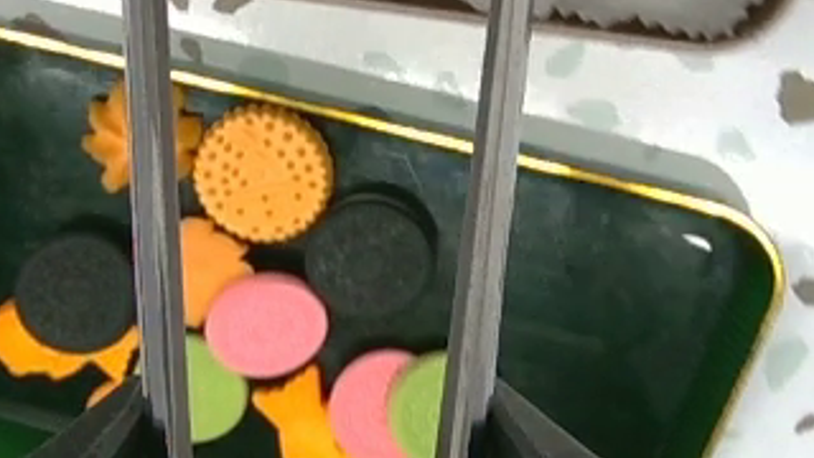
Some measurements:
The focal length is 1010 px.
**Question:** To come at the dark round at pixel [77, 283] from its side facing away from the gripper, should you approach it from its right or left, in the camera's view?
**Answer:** left

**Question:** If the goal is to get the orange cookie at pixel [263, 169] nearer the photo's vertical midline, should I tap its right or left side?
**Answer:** left

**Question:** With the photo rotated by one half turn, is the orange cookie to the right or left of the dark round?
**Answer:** left

